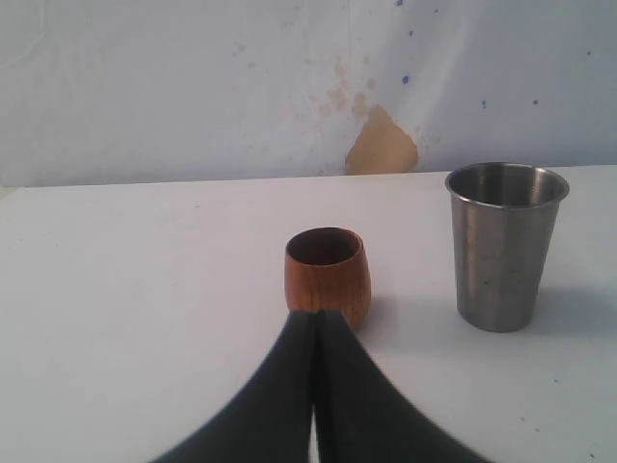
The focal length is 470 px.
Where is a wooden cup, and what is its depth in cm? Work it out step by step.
Location: (328, 275)
Edges: (284, 277), (369, 277)
Span in the image = 369 - 284 = 85 px
True span: about 7.3 cm
Distance from the camera = focal length * true span / span in the image = 470 * 7.3 / 85 = 40.4 cm
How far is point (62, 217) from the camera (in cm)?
71.5
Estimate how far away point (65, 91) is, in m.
0.784
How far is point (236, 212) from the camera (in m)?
0.678
